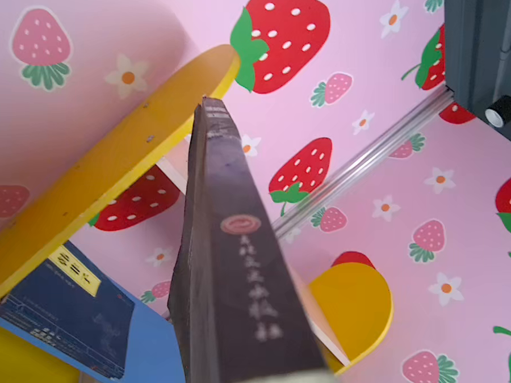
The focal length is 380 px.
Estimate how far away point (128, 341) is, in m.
0.58
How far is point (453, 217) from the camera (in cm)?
82.6
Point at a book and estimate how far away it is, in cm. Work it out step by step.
Pixel: (70, 311)
Edge pixels: (84, 372), (128, 293)
Size in pixels = sqrt((128 - 84)^2 + (372 - 293)^2) = 90 px
Real size: about 13.2 cm
Depth = focal length * real size / size in pixels = 380 * 13.2 / 90 = 55.7 cm
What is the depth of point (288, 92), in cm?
71.5
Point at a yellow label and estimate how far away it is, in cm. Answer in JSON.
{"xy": [78, 266], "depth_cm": 55.8}
